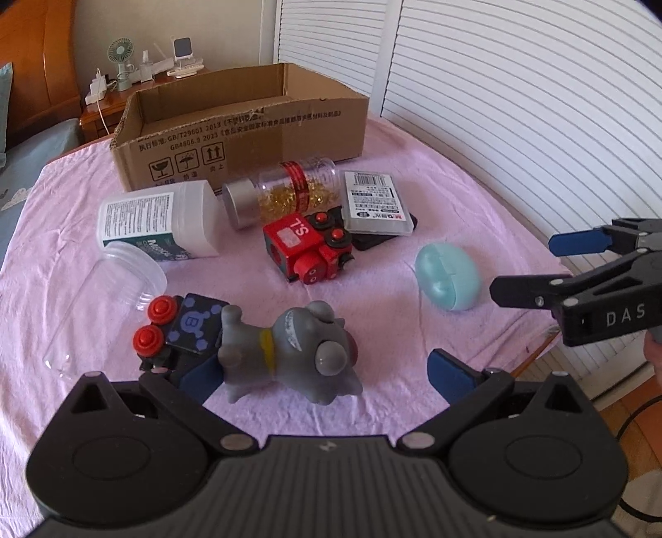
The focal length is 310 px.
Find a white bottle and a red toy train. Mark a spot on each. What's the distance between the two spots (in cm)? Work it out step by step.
White bottle: at (173, 221), depth ≈ 17.0 cm
Red toy train: at (311, 247), depth ≈ 20.4 cm
Difference in the image plane ≈ 8.5 cm
Depth difference = 20.4 - 17.0 = 3.4 cm
Total distance = √(difference in the image plane² + depth difference²) = √(8.5² + 3.4²) = 9.2 cm
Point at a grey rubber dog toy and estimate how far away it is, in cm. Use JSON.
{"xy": [309, 351], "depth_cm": 13.4}
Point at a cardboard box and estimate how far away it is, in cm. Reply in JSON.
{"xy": [217, 128], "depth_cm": 22.8}
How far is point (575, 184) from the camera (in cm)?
35.7
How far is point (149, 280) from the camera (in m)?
0.162
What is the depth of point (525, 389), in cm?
7.8
